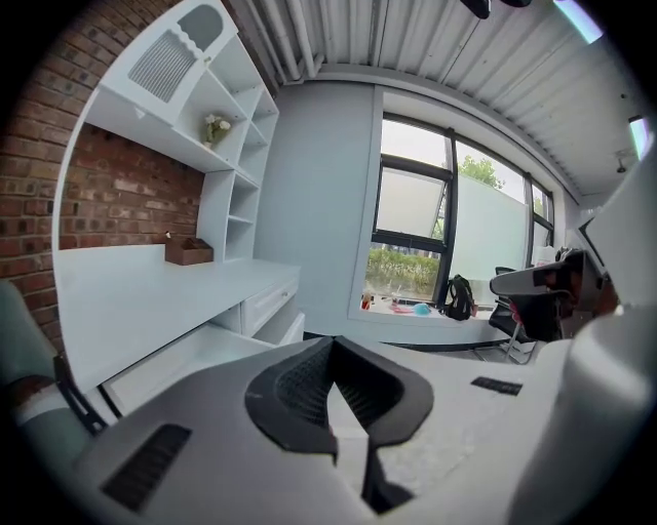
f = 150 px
**Question:** Point 362,310 is how far from the camera?
**Answer:** Roughly 1.32 m.

**Question:** How long would a straight line from point 351,150 to point 383,163 be?
**Answer:** Roughly 0.45 m in a straight line.

**Question:** At what distance from the camera does point 354,300 appear?
**Answer:** Roughly 1.31 m.

**Question:** If I'm looking through this camera, how far away is point 205,204?
**Answer:** It's about 0.71 m away.

**Question:** What is the depth value of point 383,163?
**Answer:** I'd estimate 1.44 m.

**Question:** Does point 425,209 or point 351,150 sit farther from the camera?
**Answer:** point 425,209

**Question:** How far from the camera would you say point 438,247 is?
**Answer:** I'd say 1.49 m.

**Question:** Please estimate how far point 354,300 lies from point 425,209.
**Answer:** The distance is about 1.26 m.

